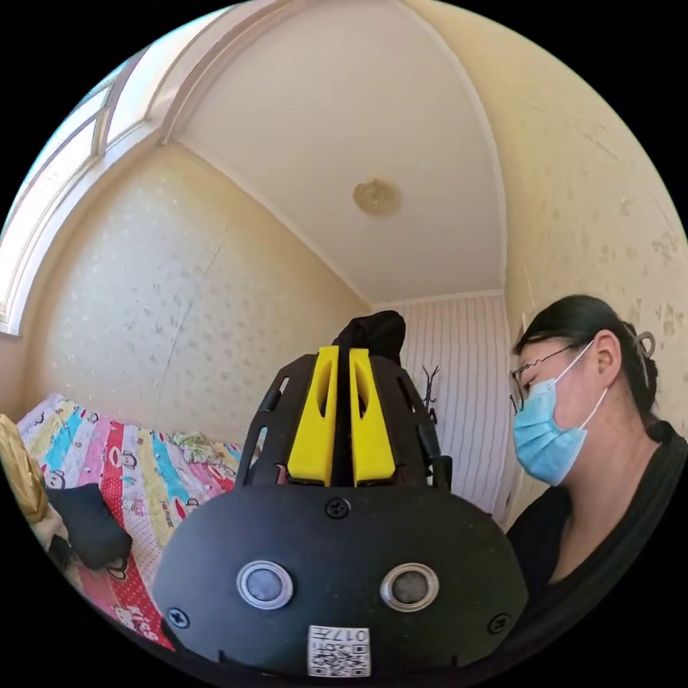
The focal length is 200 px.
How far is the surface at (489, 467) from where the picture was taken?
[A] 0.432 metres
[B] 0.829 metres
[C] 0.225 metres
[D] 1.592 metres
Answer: D
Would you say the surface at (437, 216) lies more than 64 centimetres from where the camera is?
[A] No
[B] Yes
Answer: B
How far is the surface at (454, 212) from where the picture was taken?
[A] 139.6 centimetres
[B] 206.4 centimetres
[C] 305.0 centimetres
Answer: A
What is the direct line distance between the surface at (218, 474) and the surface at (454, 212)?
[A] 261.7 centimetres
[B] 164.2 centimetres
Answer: A
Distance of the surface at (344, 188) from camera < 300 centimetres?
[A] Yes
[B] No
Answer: A
